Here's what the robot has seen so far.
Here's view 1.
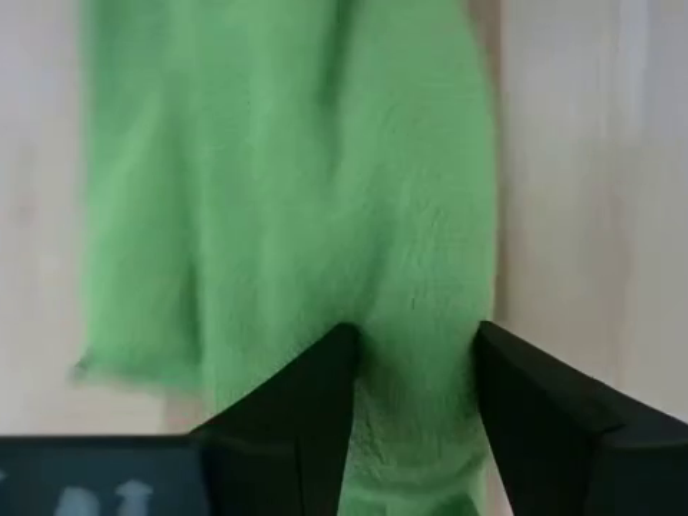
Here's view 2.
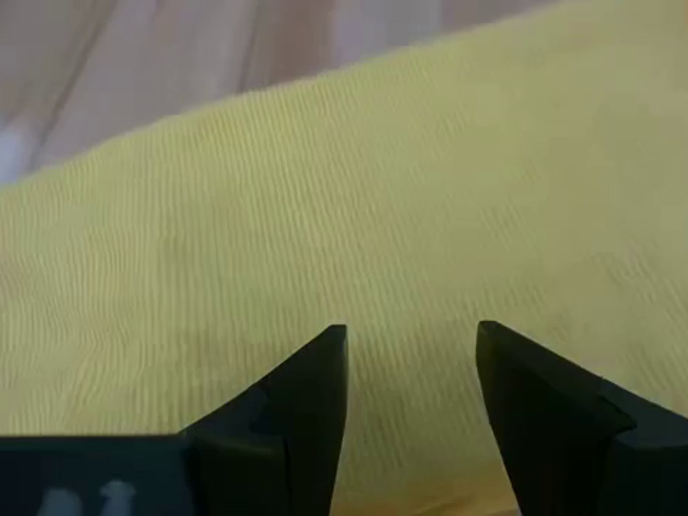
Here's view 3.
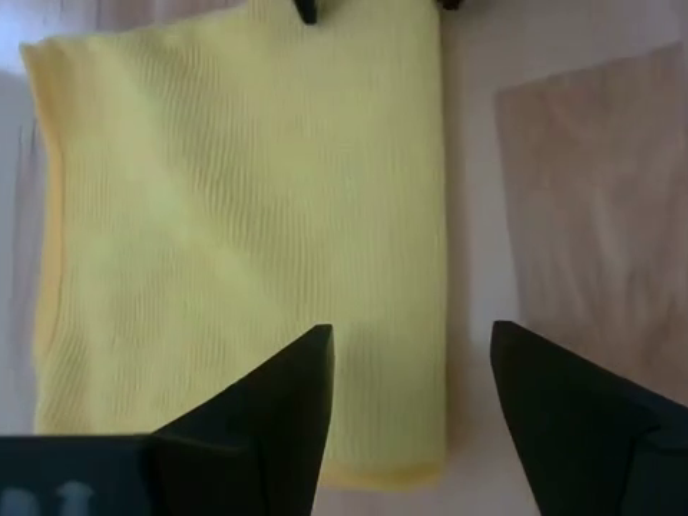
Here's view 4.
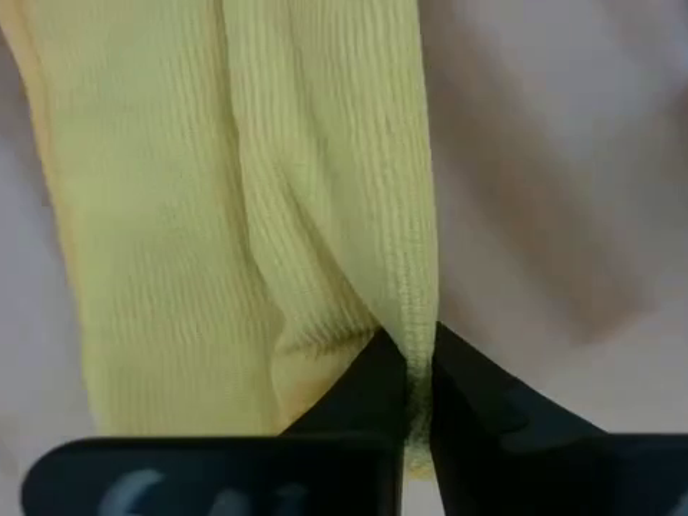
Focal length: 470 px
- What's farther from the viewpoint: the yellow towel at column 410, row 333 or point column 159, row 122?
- Point column 159, row 122
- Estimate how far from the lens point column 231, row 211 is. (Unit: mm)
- About 118 millimetres
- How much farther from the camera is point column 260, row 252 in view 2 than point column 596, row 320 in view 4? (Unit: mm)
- 23 millimetres
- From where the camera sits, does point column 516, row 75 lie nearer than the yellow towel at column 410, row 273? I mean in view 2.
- No
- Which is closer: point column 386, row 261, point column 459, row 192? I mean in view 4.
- Point column 386, row 261
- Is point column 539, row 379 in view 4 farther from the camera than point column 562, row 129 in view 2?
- No
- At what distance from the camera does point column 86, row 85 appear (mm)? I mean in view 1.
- About 149 millimetres
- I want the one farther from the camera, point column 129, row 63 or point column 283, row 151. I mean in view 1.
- Point column 129, row 63
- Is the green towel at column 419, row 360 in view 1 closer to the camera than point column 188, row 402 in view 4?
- Yes
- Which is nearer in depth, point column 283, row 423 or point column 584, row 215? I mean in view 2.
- Point column 283, row 423
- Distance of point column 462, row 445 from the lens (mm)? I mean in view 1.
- About 100 millimetres
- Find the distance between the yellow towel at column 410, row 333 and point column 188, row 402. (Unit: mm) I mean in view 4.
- About 66 millimetres
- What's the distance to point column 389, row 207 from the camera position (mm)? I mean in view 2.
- About 141 millimetres
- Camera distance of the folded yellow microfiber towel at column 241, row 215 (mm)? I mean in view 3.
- About 144 millimetres
